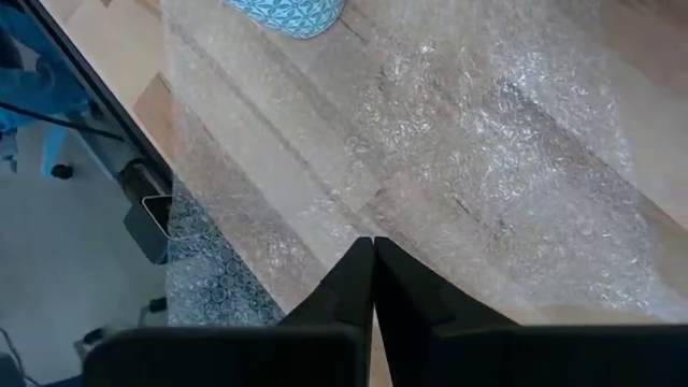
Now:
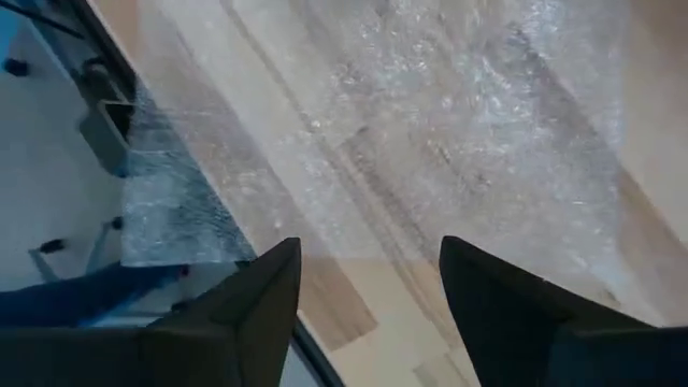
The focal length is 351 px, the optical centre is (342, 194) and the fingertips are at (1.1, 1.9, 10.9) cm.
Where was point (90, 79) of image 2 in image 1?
[132, 178]
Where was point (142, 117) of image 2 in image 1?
[179, 207]
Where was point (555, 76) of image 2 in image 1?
[554, 119]
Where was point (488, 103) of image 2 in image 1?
[495, 151]
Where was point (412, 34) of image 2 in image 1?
[413, 101]
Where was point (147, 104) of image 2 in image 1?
[183, 194]
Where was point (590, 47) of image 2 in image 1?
[580, 89]
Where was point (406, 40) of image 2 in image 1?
[409, 106]
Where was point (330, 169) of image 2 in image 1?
[354, 232]
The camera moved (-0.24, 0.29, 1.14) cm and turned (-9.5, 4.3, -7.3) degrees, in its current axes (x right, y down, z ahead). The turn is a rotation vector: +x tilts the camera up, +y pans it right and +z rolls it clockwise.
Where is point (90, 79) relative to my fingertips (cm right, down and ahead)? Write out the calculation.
Same point in image 1: (132, 178)
Lens distortion: small
With the camera's turn undone = (132, 178) rotated by (9.5, -4.3, 7.3) degrees = (96, 86)
Shift in y = 86 - 79 = 7 px, too small to triangulate
Depth by eye ≈ 25.1 cm
Right of the camera ≈ -18.2 cm
Down from the camera ≈ -8.4 cm
From the fingertips = (right, down, depth) - fingertips = (-18.2, -8.4, 25.1) - (1.1, 1.9, 10.9) = (-19.3, -10.3, 14.2) cm
Between the fingers? no
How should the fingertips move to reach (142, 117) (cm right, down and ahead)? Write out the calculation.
Same point in image 1: (179, 207)
Lens distortion: small
With the camera's turn undone = (179, 207) rotated by (9.5, -4.3, 7.3) degrees = (147, 124)
Shift in y = 124 - 117 = 7 px, too small to triangulate
Depth by eye ≈ 24.8 cm
Right of the camera ≈ -14.3 cm
Down from the camera ≈ -5.5 cm
From the fingertips = (right, down, depth) - fingertips = (-14.3, -5.5, 24.8) - (1.1, 1.9, 10.9) = (-15.4, -7.4, 13.9) cm
Between the fingers? no
